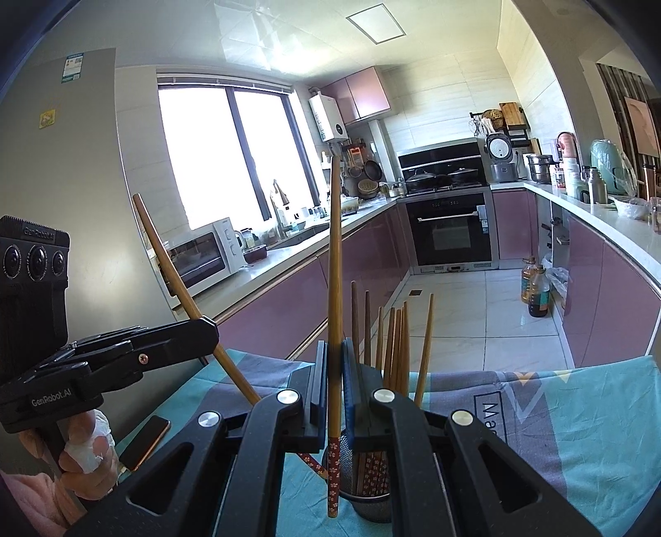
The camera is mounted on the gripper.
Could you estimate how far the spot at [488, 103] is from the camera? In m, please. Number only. 1.750
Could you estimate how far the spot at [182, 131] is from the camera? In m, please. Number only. 1.226
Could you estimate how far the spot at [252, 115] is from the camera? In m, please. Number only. 1.756
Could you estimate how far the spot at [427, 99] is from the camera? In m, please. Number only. 2.064
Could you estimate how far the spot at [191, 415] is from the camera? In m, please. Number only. 0.404
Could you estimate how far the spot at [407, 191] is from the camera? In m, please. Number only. 2.433
